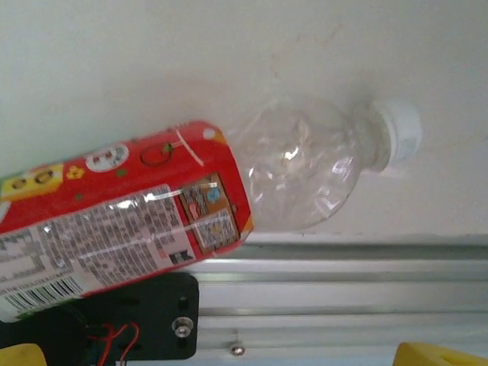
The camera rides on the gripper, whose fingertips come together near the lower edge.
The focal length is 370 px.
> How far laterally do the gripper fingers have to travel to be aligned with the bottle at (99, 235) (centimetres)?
Left 4.2 cm.
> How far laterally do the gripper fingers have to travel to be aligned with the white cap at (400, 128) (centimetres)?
Right 7.9 cm.
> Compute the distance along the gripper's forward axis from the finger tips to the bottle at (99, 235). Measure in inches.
1.9 in.
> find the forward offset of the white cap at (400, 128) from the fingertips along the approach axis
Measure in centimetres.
9.3 cm.
